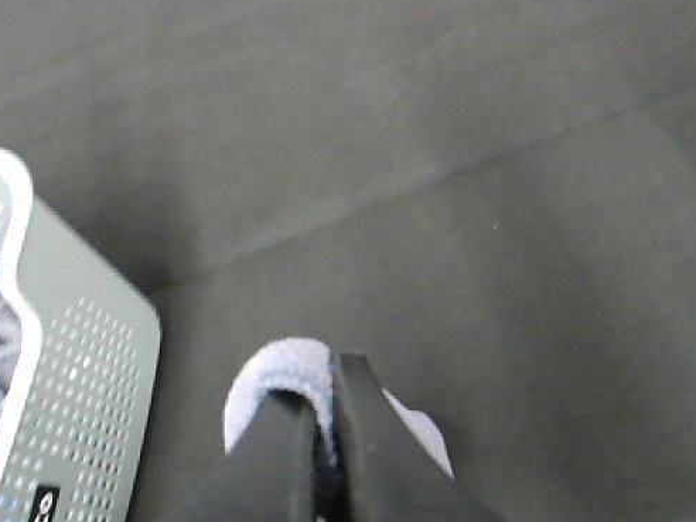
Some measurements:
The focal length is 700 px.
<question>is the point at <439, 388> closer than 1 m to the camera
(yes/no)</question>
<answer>Yes</answer>
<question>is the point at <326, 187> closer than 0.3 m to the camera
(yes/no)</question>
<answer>No</answer>
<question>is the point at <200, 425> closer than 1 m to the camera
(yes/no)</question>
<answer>Yes</answer>
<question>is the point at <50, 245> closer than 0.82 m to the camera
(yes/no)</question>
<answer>Yes</answer>
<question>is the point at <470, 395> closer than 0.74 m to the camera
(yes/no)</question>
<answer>Yes</answer>
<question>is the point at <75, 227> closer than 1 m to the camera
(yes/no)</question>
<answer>Yes</answer>
